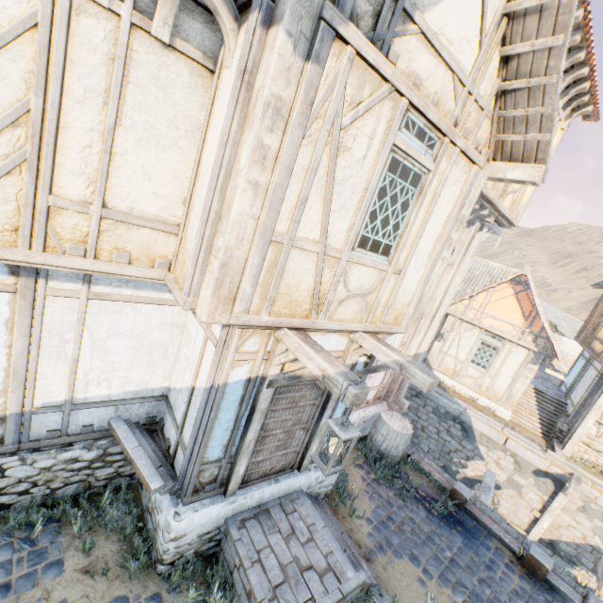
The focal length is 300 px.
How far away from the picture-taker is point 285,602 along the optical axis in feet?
12.7

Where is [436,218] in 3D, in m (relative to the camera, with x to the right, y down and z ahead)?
(2.06, -1.27, 4.60)

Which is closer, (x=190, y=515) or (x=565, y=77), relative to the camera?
(x=190, y=515)

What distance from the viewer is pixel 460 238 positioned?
7.95m

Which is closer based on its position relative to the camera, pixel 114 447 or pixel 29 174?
pixel 29 174

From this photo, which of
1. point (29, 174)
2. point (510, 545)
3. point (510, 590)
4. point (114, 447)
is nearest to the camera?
point (29, 174)

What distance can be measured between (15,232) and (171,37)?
242 cm

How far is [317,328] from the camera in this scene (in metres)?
4.04

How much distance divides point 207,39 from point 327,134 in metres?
1.62

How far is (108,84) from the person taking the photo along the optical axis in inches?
112

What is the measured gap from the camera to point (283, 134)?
277cm

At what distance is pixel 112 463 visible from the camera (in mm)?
4988

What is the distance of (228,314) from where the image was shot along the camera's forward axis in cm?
323

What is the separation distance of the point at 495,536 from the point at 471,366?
8.54 meters

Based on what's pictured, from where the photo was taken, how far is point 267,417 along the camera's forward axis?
4523 millimetres

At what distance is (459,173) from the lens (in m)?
4.46

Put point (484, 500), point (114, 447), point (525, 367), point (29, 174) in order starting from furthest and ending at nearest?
1. point (525, 367)
2. point (484, 500)
3. point (114, 447)
4. point (29, 174)

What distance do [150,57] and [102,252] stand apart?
203 centimetres

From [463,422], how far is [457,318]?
4731mm

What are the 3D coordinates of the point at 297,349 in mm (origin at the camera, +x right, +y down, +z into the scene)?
(-50, 565, 3580)

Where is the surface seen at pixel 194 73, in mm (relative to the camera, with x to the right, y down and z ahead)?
(-1123, -2399, 3166)

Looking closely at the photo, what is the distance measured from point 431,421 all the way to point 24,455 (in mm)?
13951

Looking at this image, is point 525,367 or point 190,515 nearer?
point 190,515
